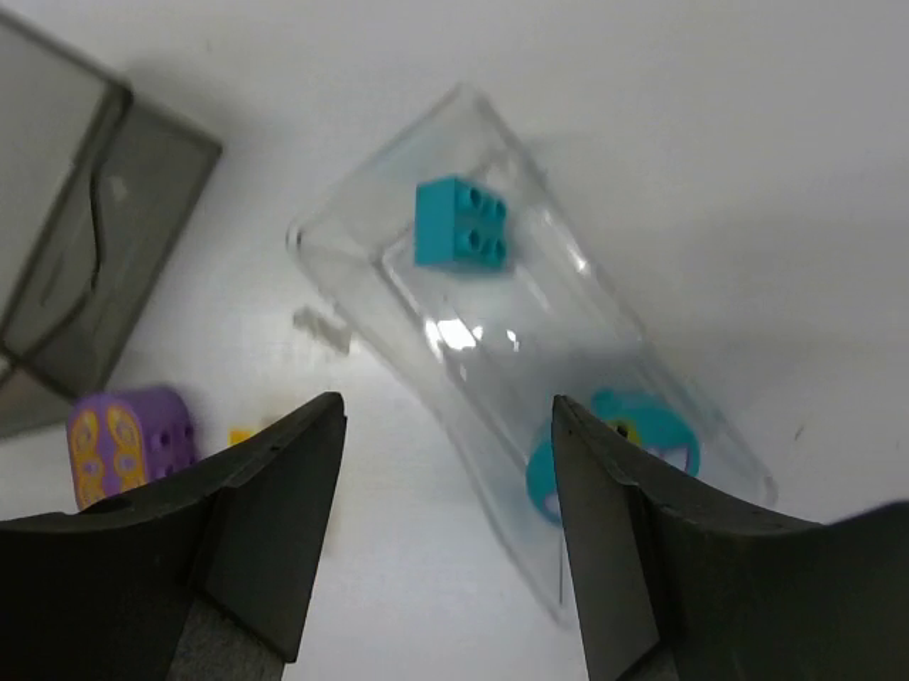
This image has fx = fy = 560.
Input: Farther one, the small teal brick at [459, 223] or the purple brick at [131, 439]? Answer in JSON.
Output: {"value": "purple brick"}
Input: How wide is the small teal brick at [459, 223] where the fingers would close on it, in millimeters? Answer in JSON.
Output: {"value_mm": 35}
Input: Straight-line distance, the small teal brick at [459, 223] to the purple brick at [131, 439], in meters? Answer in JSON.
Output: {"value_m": 0.17}
